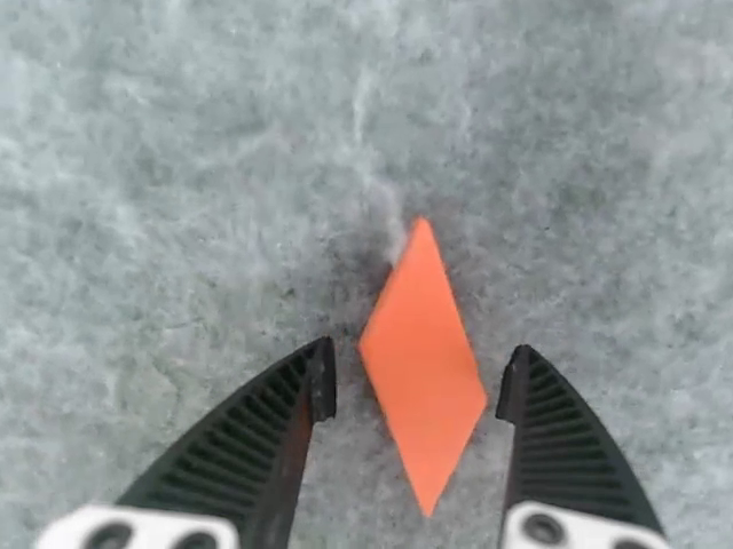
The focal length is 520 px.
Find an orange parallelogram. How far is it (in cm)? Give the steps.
Location: (416, 351)
Edges: (373, 383), (472, 351)
Apparent span = √((472 − 373)² + (383 − 351)²) = 104 px
Actual span ≈ 2.5 cm
Depth = focal length × actual span / apparent span = 520 × 2.5 / 104 = 12.5 cm
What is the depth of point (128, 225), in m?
0.117
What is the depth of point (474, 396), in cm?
12.6
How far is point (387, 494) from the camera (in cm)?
14.1
